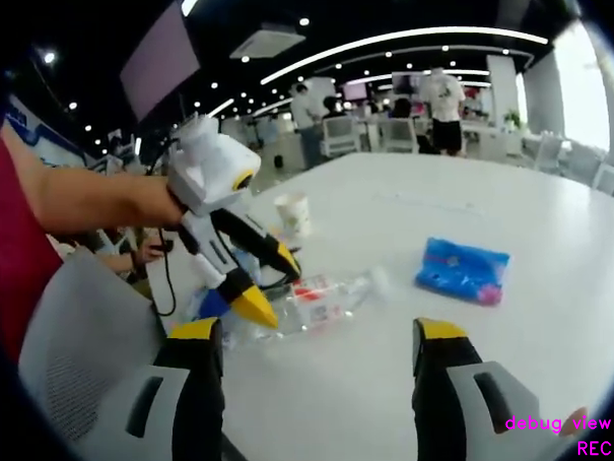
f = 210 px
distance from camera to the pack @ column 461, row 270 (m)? 0.236 m.
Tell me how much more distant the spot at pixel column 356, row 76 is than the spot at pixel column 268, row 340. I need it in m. 4.056 m.
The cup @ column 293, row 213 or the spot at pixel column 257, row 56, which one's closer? The cup @ column 293, row 213.
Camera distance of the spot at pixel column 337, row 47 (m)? 3.110 m.
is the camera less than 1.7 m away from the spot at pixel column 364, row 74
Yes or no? No.
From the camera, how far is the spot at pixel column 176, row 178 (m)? 0.164 m.
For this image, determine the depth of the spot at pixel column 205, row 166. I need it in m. 0.162 m.
